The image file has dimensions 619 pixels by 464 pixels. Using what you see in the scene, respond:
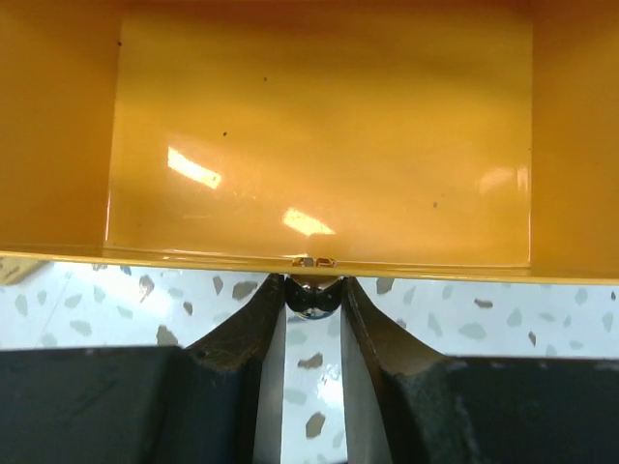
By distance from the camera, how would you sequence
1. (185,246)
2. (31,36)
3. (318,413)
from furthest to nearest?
(318,413), (185,246), (31,36)

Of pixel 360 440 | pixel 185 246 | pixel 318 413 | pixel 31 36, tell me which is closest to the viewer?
pixel 360 440

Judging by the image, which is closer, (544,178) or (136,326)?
(544,178)

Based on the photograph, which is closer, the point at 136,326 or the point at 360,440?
the point at 360,440

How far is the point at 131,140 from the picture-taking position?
0.192 metres

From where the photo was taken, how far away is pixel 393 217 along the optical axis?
0.645 feet

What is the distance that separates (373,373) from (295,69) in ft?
0.567

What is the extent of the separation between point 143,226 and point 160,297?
4.36 inches

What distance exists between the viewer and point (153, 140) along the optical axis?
193 millimetres

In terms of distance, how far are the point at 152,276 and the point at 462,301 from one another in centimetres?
23.3

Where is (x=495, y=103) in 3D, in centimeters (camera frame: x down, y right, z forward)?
(-7.0, 9.3, 19.7)

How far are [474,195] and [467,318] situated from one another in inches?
4.86

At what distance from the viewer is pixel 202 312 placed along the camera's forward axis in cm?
28.3

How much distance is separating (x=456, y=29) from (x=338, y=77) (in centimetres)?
6.5

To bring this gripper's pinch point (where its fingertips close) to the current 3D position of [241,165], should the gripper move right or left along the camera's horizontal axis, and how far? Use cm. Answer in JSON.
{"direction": "left", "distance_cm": 3.7}

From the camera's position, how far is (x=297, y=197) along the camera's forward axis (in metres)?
0.196

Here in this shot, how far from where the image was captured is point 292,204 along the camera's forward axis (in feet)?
0.642

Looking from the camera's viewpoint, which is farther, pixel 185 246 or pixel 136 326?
pixel 136 326

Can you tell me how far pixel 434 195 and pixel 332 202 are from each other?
0.053m

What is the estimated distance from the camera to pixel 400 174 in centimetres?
19.6

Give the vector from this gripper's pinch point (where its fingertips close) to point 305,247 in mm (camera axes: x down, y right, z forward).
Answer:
(-13, -5, 43)

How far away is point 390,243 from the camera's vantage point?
0.195m

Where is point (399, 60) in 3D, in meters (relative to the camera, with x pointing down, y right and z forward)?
(-0.091, 0.042, 0.194)

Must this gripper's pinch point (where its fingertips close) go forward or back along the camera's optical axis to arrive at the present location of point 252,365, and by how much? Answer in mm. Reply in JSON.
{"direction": "back", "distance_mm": 80}

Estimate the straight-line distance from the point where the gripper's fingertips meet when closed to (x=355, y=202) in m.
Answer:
0.062

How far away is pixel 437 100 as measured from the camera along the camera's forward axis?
19.6 centimetres

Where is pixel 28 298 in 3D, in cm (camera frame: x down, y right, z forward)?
(4.5, -21.7, 28.3)
